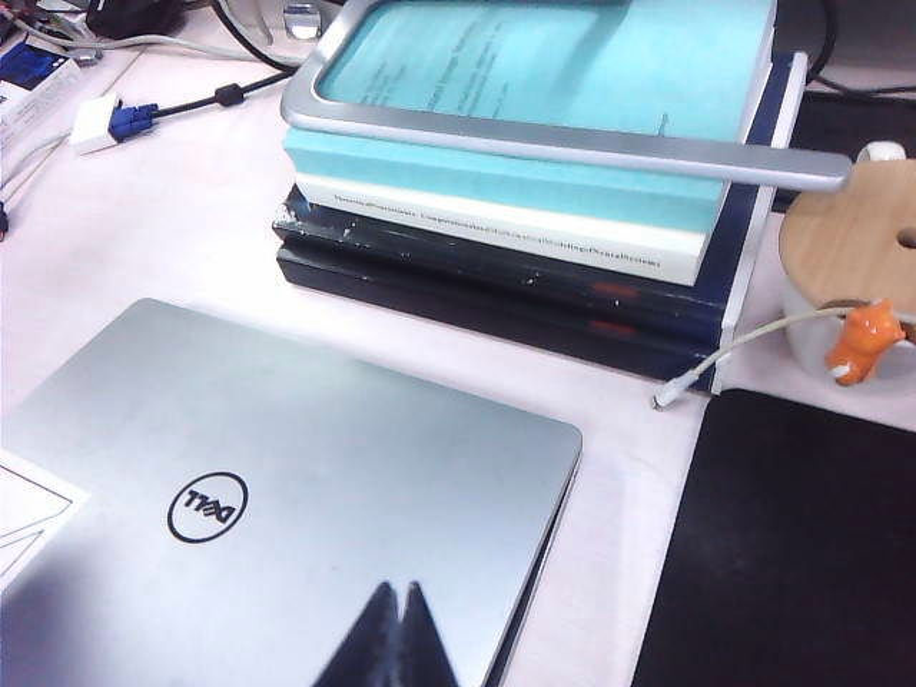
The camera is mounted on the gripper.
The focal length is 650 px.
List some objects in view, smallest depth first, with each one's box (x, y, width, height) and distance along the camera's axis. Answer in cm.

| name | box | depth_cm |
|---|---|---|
| orange fox figurine | [826, 299, 80, 87] | 26.5 |
| round wooden lid | [780, 159, 136, 154] | 29.9 |
| black mouse pad | [634, 391, 282, 296] | 30.7 |
| white mug | [783, 142, 133, 252] | 32.7 |
| turquoise book | [285, 0, 489, 283] | 36.1 |
| silver Dell laptop | [0, 301, 581, 386] | 36.4 |
| black book | [278, 240, 438, 139] | 37.4 |
| white paper sheet | [0, 449, 87, 144] | 38.5 |

